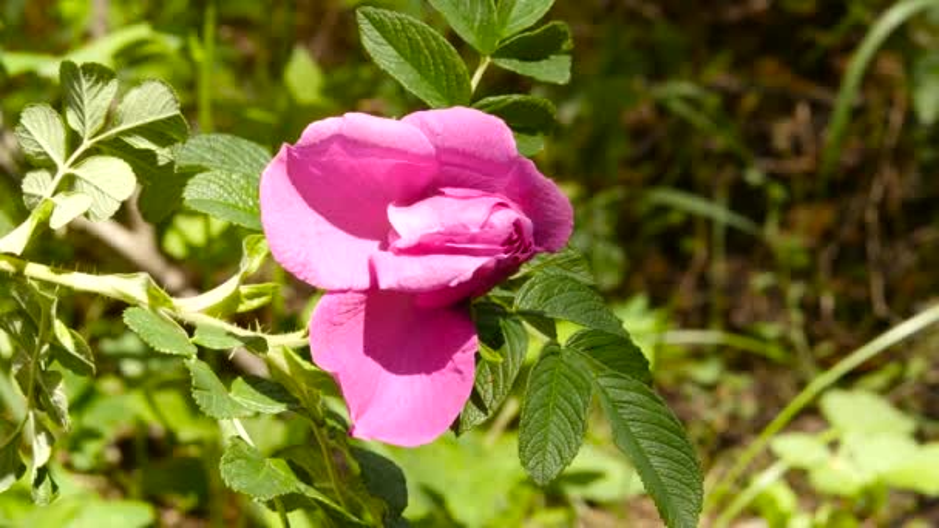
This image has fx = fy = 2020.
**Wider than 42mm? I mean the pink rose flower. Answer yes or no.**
yes

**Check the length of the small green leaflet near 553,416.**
approximately 32mm

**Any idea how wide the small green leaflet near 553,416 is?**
approximately 16mm

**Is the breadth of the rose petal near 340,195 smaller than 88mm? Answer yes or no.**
yes

